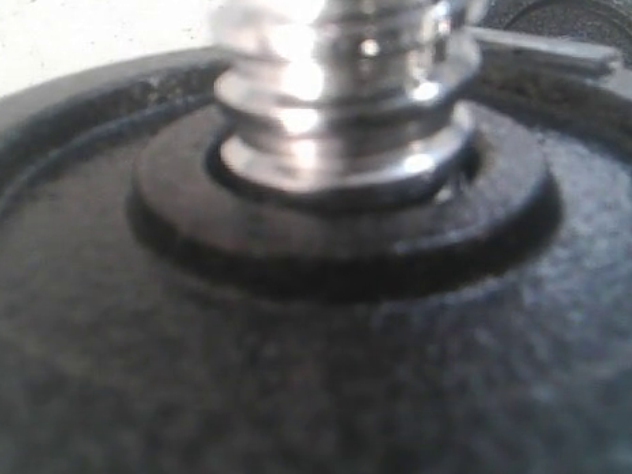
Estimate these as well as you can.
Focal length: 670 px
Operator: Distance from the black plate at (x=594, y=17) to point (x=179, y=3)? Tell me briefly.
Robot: It comes to 14.5 cm.
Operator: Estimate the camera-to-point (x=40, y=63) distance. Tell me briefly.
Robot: Somewhere near 21.6 cm.
